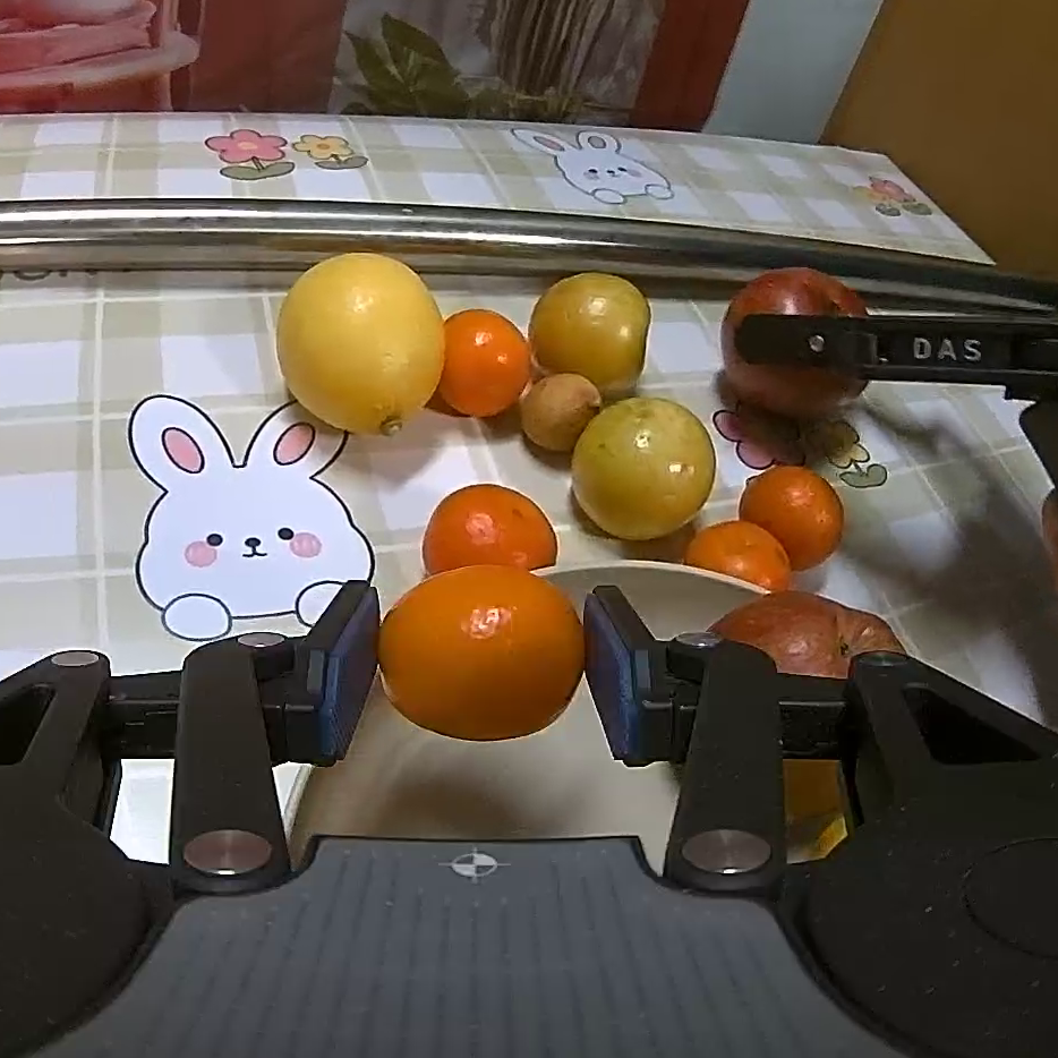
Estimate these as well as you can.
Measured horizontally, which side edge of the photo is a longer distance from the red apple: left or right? left
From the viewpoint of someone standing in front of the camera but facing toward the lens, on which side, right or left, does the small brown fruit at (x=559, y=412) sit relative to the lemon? left
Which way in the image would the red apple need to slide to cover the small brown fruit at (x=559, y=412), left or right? left
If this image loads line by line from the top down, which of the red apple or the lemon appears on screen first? the lemon
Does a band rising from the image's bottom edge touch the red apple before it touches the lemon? yes
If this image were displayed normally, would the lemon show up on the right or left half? left
